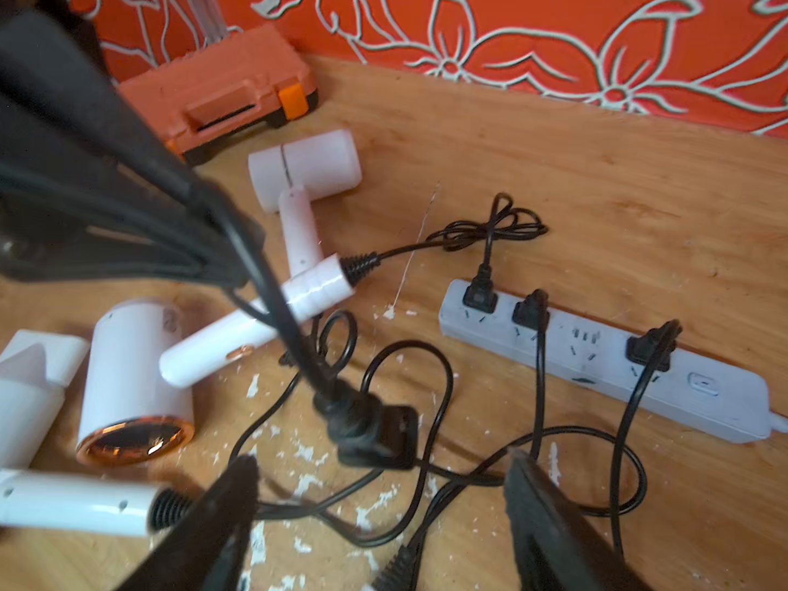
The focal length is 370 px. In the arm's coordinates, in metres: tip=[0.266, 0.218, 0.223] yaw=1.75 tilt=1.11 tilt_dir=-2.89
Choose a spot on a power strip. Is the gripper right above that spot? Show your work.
Power strip: at (707, 393)
Spot straight below the gripper: (422, 527)
Error right in the image ≈ 0.206 m
Error up in the image ≈ 0.073 m
Image right, in the arm's axes = (cos(yaw), sin(yaw)) = (cos(1.75), sin(1.75)) = (-0.178, 0.984)
Image up, in the arm's axes = (-sin(yaw), cos(yaw)) = (-0.984, -0.178)
Move = error right × image right + error up × image up = 0.206 × (-0.178, 0.984) + 0.073 × (-0.984, -0.178) = (-0.108, 0.190) m
Goal = tip + move = (0.266, 0.218) + (-0.108, 0.190) = (0.158, 0.408) m
Distance to move = √((-0.108)² + 0.190²) = 0.219 m
Lined up (within 0.02 m)? 0.219 ≥ 0.02, so no
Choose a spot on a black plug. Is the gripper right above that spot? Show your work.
Black plug: at (530, 310)
Spot straight below the gripper: (422, 527)
Error right in the image ≈ 0.096 m
Error up in the image ≈ 0.135 m
Image right, in the arm's axes = (cos(yaw), sin(yaw)) = (cos(1.75), sin(1.75)) = (-0.178, 0.984)
Image up, in the arm's axes = (-sin(yaw), cos(yaw)) = (-0.984, -0.178)
Move = error right × image right + error up × image up = 0.096 × (-0.178, 0.984) + 0.135 × (-0.984, -0.178) = (-0.150, 0.070) m
Goal = tip + move = (0.266, 0.218) + (-0.150, 0.070) = (0.116, 0.288) m
Distance to move = √((-0.150)² + 0.070²) = 0.166 m
Lined up (within 0.02 m)? 0.166 ≥ 0.02, so no
